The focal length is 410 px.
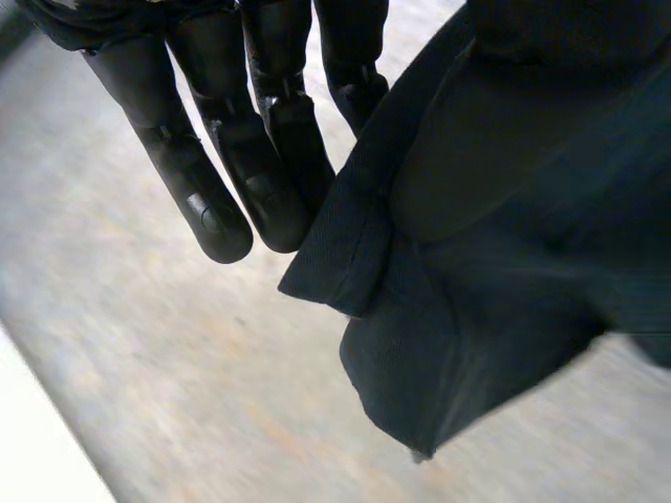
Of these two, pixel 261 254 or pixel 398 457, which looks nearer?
pixel 398 457

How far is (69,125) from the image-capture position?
915mm

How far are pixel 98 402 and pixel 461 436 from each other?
1.788 feet

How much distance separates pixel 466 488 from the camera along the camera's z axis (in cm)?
46.7

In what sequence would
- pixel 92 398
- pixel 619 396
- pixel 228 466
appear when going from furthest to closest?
pixel 92 398 → pixel 228 466 → pixel 619 396

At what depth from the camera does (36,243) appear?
807 mm

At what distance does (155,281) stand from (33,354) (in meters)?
0.257

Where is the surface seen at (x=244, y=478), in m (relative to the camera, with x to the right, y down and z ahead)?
(-0.121, 0.295, 0.539)

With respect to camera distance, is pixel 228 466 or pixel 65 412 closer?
pixel 228 466

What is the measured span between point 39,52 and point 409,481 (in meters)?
1.297

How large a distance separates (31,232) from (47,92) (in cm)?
38.9

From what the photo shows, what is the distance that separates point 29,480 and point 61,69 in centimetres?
92.2

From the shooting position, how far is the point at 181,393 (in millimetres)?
606

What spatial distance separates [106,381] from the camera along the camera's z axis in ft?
2.130

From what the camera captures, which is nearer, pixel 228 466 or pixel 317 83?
pixel 228 466

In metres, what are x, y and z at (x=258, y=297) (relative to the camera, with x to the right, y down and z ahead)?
(-0.119, 0.064, 0.628)

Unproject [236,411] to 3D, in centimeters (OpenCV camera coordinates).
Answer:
(-14.0, 21.9, 57.4)

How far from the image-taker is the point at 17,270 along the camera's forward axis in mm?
793

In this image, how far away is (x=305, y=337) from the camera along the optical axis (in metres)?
0.584

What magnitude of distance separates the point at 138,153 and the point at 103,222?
156 mm

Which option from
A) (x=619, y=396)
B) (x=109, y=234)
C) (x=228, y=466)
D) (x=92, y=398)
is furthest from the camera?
(x=109, y=234)

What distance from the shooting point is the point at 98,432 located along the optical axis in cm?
62.2

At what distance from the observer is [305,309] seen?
599 millimetres
